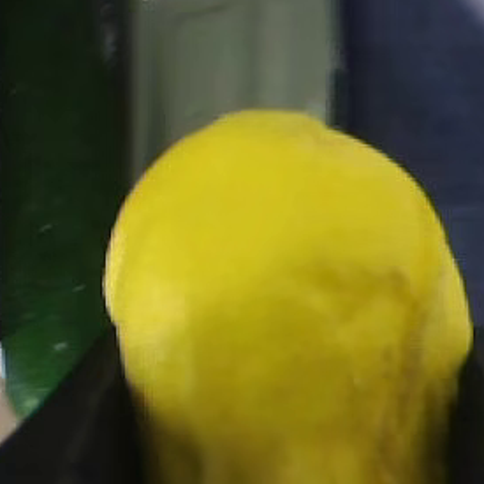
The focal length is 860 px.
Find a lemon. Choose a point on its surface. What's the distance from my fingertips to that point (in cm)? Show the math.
Where the fingertips would meet: pixel (293, 386), depth ≈ 12.1 cm
Lemon: pixel (287, 294), depth ≈ 10.0 cm
Ahead = object depth - fingertip depth = 10.0 - 12.1 = -2.1 cm
Right of the fingertips ≈ 0.0 cm
Down from the fingertips ≈ -1.5 cm
Total distance = sqrt(ahead^2 + right^2 + down^2) = sqrt((-2.1)^2 + 0.0^2 + (-1.5)^2) = 2.6 cm
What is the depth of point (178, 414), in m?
0.10
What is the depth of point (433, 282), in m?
0.11
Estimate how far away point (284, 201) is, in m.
0.10
